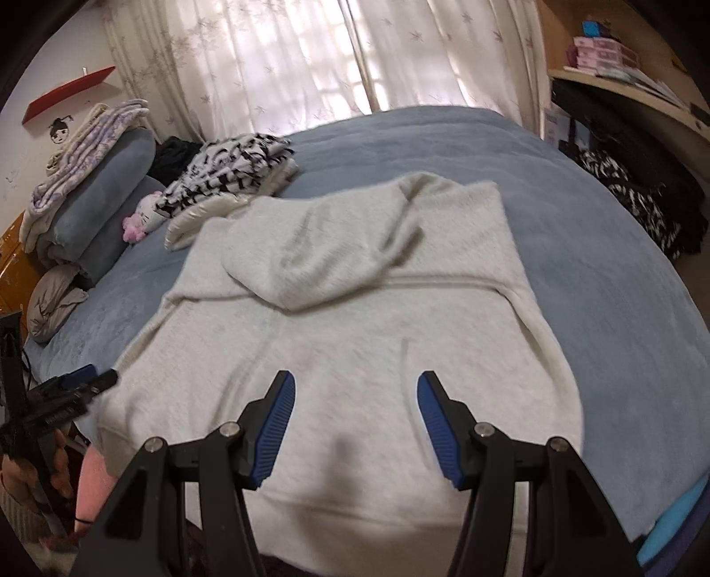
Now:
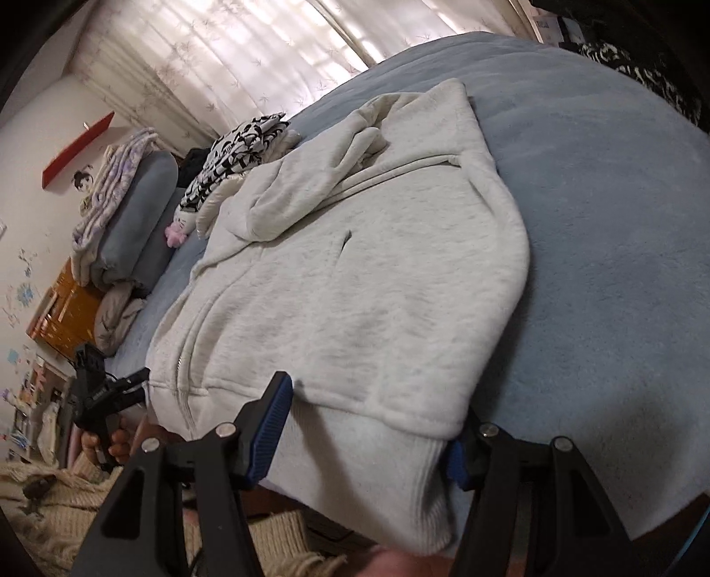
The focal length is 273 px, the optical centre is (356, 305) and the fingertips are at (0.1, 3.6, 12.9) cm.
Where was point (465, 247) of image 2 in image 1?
[529, 394]
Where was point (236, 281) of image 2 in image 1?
[262, 357]
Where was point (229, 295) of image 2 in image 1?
[263, 378]
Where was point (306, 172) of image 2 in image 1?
[345, 244]
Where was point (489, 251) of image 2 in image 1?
[549, 404]
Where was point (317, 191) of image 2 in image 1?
[362, 274]
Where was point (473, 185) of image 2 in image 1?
[526, 330]
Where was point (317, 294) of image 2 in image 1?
[394, 413]
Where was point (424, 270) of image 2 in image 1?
[503, 413]
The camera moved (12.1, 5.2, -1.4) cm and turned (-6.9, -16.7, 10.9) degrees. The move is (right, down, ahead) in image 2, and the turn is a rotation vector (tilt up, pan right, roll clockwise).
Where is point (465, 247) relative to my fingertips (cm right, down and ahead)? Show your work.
Match in image 1: (529, 394)
Lens distortion: too large to triangulate
Depth by eye: about 14.0 cm
Right of the camera: about 6.0 cm
Down from the camera: about -3.2 cm
Offset = (right, down, depth) - fingertips = (6.0, -3.2, 14.0) - (0.1, 3.6, 12.9) = (5.9, -6.8, 1.1) cm
Would the fingertips close on that exact spot? no
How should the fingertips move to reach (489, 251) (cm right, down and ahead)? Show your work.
Match in image 1: (549, 404)
Lens distortion: too large to triangulate
Depth by eye: about 12.5 cm
Right of the camera: about 6.8 cm
Down from the camera: about -2.7 cm
Offset = (right, down, depth) - fingertips = (6.8, -2.7, 12.5) - (0.1, 3.6, 12.9) = (6.7, -6.3, -0.4) cm
Would the fingertips close on that exact spot? no
